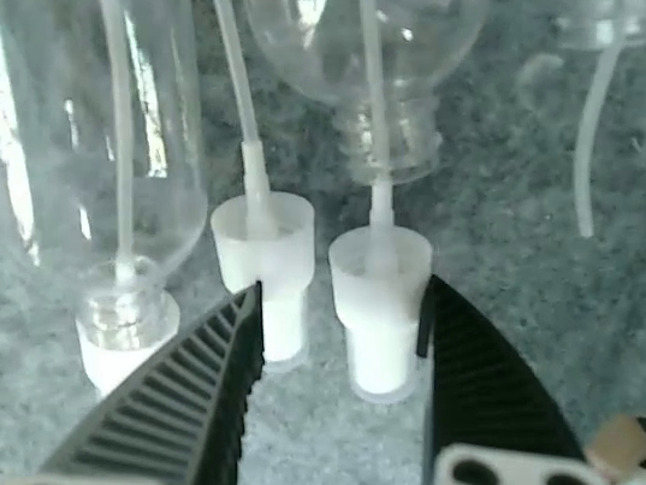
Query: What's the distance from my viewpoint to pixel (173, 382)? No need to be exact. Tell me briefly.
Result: Roughly 0.10 m from the viewpoint.
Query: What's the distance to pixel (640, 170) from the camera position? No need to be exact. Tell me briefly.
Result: About 0.13 m.
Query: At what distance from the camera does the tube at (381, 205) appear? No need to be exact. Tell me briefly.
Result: It's roughly 0.12 m from the lens.
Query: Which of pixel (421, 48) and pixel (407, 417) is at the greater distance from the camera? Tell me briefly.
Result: Pixel (407, 417), it's more distant.
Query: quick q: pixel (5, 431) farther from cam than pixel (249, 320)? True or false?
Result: True.
